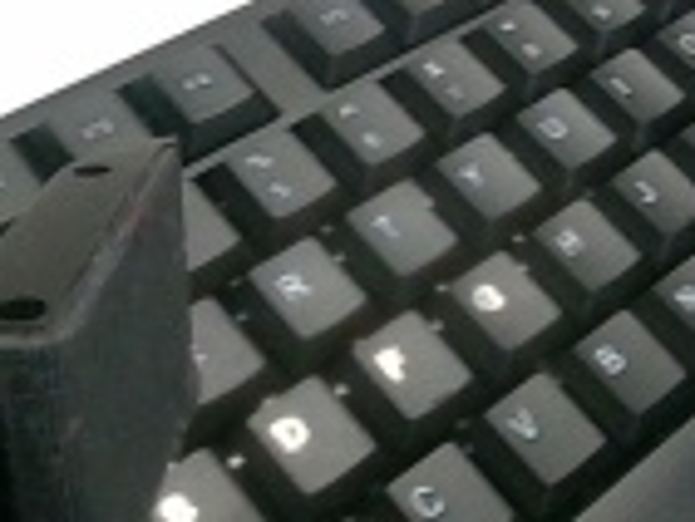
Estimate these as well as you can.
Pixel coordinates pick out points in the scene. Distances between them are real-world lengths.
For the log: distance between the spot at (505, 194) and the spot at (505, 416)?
4.0 cm
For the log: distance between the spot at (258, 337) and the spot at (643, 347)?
5.9 cm
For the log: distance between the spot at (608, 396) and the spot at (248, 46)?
8.6 cm
